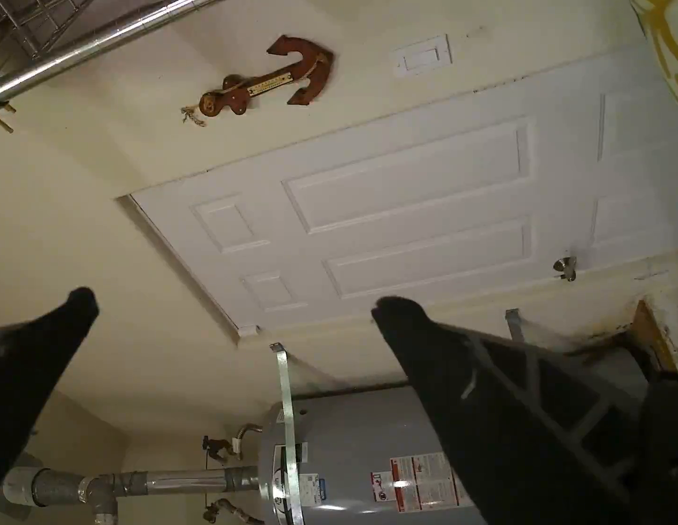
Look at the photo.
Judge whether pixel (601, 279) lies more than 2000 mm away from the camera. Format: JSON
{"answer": false}
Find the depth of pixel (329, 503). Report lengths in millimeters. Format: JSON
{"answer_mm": 1678}
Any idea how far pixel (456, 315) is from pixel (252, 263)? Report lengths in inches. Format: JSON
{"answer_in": 28.4}
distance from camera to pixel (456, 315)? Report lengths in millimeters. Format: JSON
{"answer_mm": 1674}
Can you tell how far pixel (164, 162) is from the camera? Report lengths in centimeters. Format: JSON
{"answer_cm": 108.7}
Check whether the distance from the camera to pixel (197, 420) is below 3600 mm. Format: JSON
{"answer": true}
